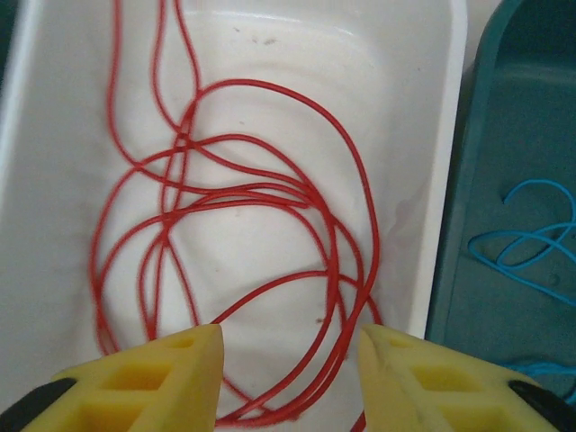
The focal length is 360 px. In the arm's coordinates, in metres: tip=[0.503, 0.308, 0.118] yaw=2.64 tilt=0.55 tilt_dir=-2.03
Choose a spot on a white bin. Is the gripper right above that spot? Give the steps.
White bin: at (379, 62)
Going straight down, the gripper lands at: (294, 295)
Gap right in the image ≈ 0.043 m
Gap up in the image ≈ 0.119 m
Image right, in the arm's axes = (cos(yaw), sin(yaw)) = (cos(2.64), sin(2.64)) = (-0.877, 0.481)
Image up, in the arm's axes = (-sin(yaw), cos(yaw)) = (-0.481, -0.877)
Move = gap right × image right + gap up × image up = 0.043 × (-0.877, 0.481) + 0.119 × (-0.481, -0.877) = (-0.095, -0.084) m
New position = tip + move = (0.503, 0.308) + (-0.095, -0.084) = (0.408, 0.224) m
Length of the move = √((-0.095)² + (-0.084)²) = 0.127 m
Lined up (within 0.02 m)? 0.127 ≥ 0.02, so no
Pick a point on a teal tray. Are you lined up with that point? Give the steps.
Teal tray: at (517, 134)
Going straight down, the gripper lands at: (294, 295)
Gap right in the image ≈ 0.116 m
Gap up in the image ≈ 0.084 m
Image right, in the arm's axes = (cos(yaw), sin(yaw)) = (cos(2.64), sin(2.64)) = (-0.877, 0.481)
Image up, in the arm's axes = (-sin(yaw), cos(yaw)) = (-0.481, -0.877)
Move = gap right × image right + gap up × image up = 0.116 × (-0.877, 0.481) + 0.084 × (-0.481, -0.877) = (-0.142, -0.018) m
New position = tip + move = (0.503, 0.308) + (-0.142, -0.018) = (0.361, 0.290) m
Length of the move = √((-0.142)² + (-0.018)²) = 0.143 m
Lined up (within 0.02 m)? 0.143 ≥ 0.02, so no
